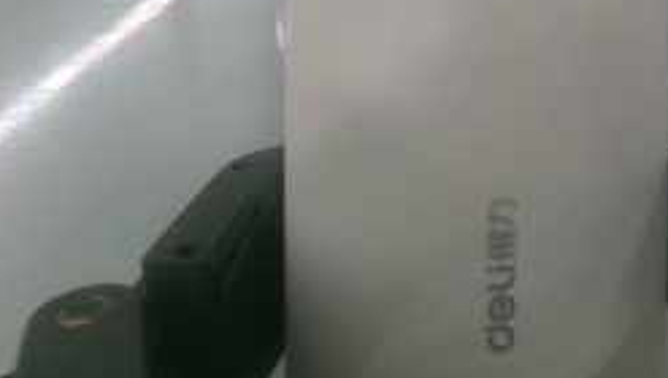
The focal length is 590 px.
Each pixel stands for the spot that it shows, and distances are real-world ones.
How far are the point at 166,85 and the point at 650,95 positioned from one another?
110 millimetres

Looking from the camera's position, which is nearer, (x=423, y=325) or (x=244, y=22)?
(x=423, y=325)

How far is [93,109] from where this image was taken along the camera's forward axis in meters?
0.148

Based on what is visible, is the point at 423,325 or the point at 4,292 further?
the point at 4,292

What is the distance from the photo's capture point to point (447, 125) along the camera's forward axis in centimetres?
8.7

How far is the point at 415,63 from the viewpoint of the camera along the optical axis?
8.7 centimetres

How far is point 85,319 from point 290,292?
0.094 feet

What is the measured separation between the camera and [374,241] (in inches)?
3.46

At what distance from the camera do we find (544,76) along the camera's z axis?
0.287 feet

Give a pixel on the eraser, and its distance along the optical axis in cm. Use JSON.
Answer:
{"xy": [471, 163], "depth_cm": 8.7}

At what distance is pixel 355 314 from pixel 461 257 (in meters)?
0.018

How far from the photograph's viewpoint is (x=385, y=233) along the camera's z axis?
0.288 feet

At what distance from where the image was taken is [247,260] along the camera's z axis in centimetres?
7.9

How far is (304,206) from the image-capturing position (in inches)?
3.48

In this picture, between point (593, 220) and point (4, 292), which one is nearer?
point (593, 220)

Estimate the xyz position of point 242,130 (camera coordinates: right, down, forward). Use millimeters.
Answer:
(-22, -14, 148)

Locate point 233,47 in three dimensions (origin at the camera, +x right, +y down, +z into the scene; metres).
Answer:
(-0.024, -0.035, 0.148)

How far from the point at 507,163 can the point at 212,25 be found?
9.0 centimetres
